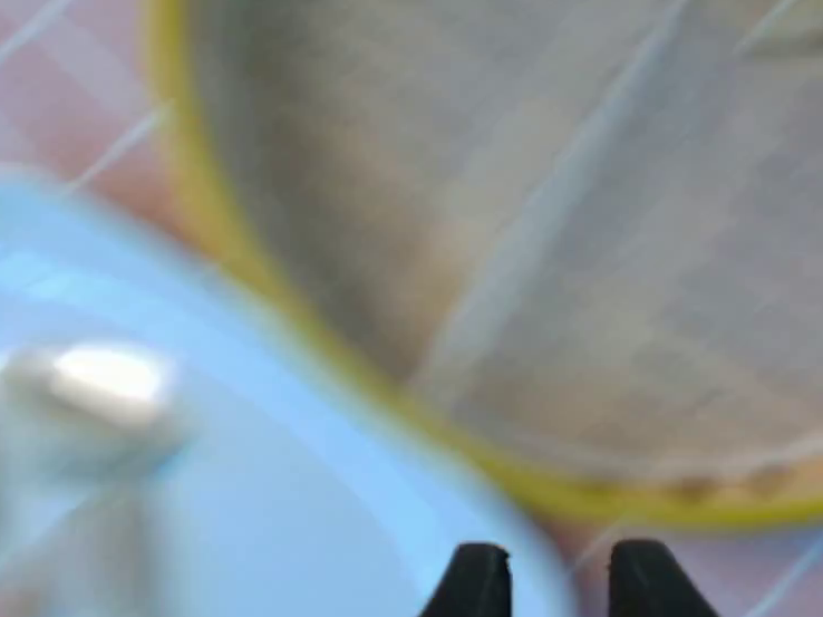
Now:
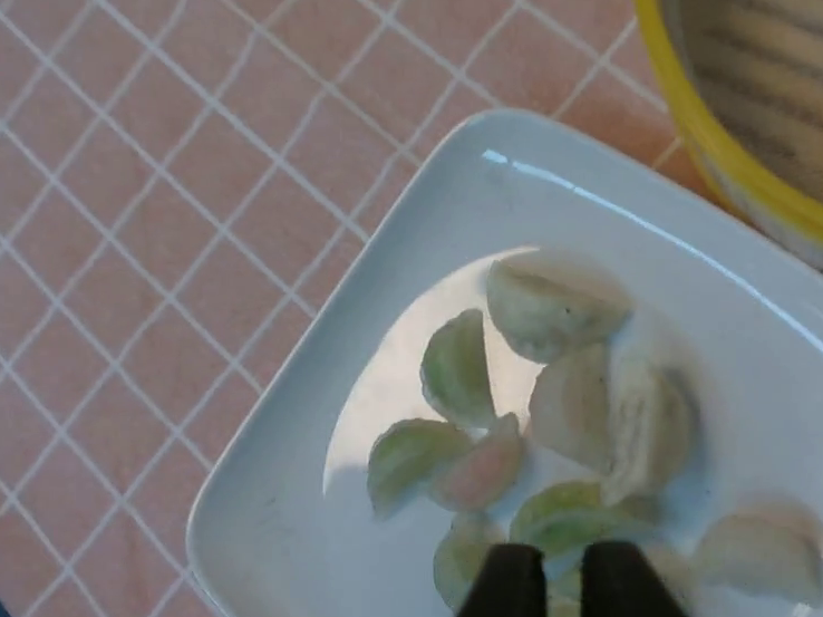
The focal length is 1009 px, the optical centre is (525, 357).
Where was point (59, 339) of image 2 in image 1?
out of view
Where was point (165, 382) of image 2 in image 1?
out of view
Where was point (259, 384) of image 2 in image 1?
out of view
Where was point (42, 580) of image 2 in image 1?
out of view
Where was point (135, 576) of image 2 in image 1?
out of view
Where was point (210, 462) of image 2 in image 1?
out of view
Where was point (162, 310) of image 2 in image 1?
out of view
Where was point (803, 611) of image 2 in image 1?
out of view
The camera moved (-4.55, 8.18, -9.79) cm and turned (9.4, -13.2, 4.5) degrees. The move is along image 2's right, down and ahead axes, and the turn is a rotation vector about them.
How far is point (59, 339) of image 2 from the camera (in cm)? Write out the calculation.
Same point in image 1: out of view, so can't triangulate
Depth ≈ 48.6 cm
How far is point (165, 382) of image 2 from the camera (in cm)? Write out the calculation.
Same point in image 1: out of view, so can't triangulate
Depth ≈ 46.6 cm
